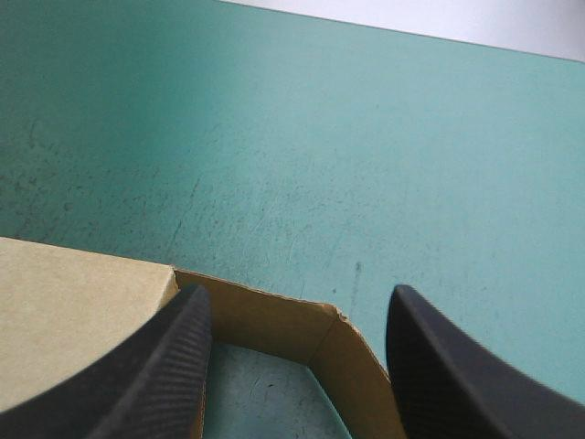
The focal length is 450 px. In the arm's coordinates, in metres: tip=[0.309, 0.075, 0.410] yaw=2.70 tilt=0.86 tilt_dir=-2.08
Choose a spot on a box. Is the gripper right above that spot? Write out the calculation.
Box: pixel (88, 299)
Going straight down, the gripper lands at: (263, 404)
Error right in the picture ≈ -0.106 m
Error up in the picture ≈ 0.041 m
Picture right, in the arm's axes = (cos(yaw), sin(yaw)) = (cos(2.70), sin(2.70)) = (-0.904, 0.427)
Picture up, in the arm's axes = (-sin(yaw), cos(yaw)) = (-0.427, -0.904)
Move = error right · picture right + error up · picture up = -0.106 · (-0.904, 0.427) + 0.041 · (-0.427, -0.904) = (0.078, -0.082) m
Goal = tip + move = (0.309, 0.075) + (0.078, -0.082) = (0.387, -0.007) m
Length of the move = √(0.078² + (-0.082)²) = 0.113 m
Lined up (within 0.02 m)? 0.113 ≥ 0.02, so no
